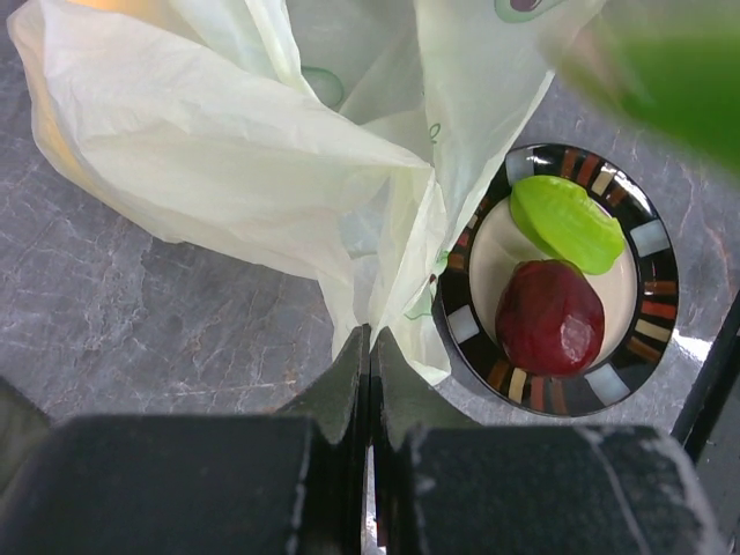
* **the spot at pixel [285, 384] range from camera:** 337 millimetres
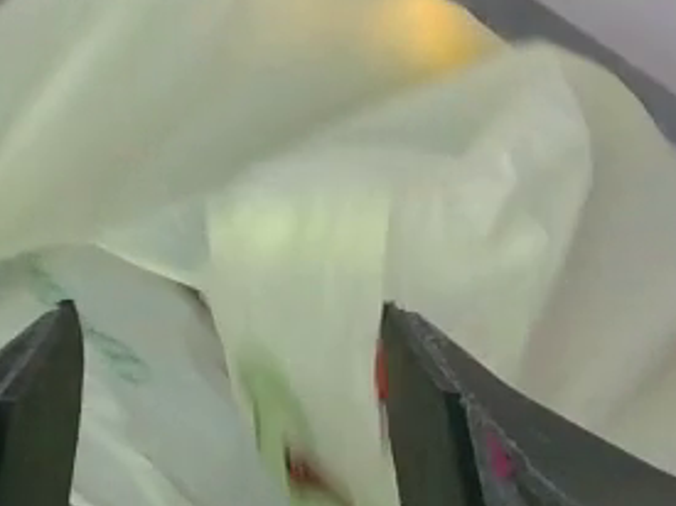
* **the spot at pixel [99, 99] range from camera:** 340 millimetres
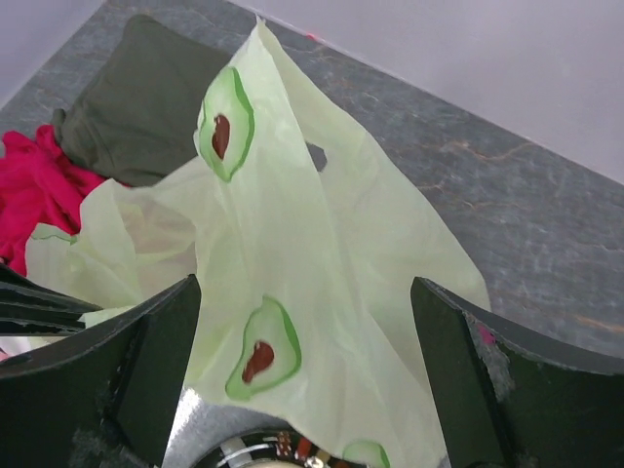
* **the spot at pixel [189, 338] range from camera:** 138 millimetres
